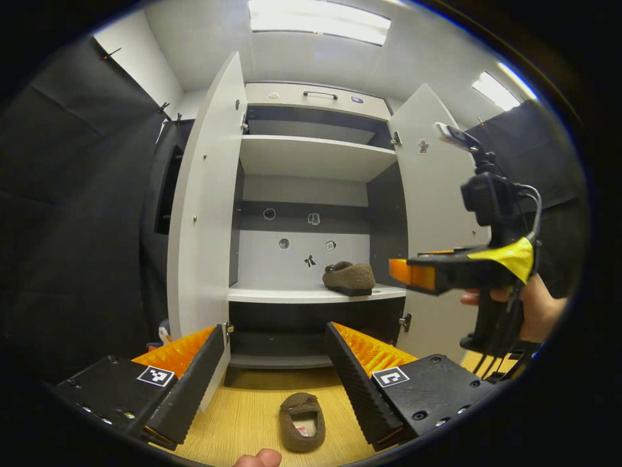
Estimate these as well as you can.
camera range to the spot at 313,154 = 24.4 inches
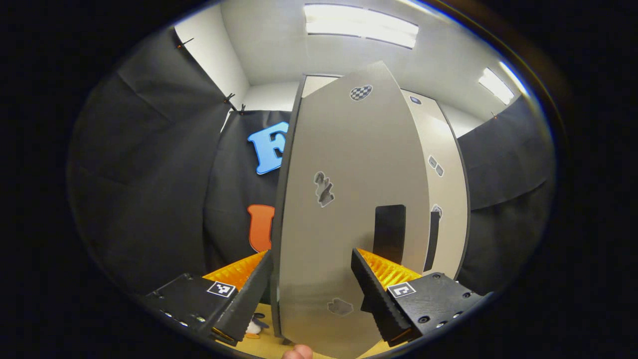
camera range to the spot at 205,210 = 30.3 inches
